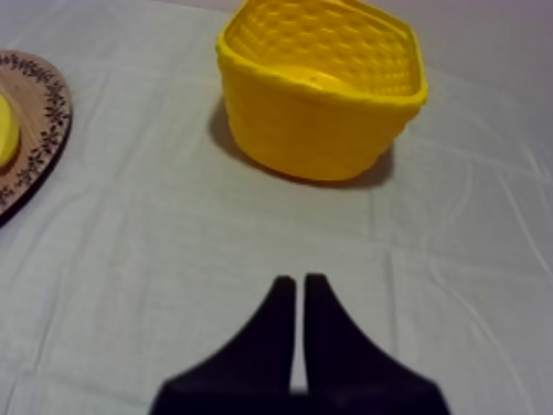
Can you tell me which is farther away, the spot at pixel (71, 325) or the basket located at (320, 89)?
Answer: the basket located at (320, 89)
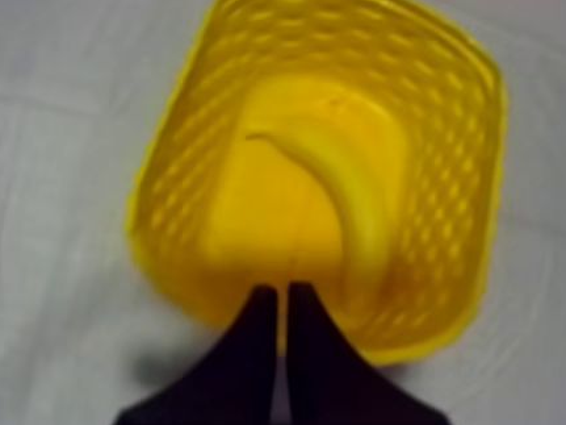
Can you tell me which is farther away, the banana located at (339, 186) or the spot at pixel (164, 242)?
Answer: the banana located at (339, 186)
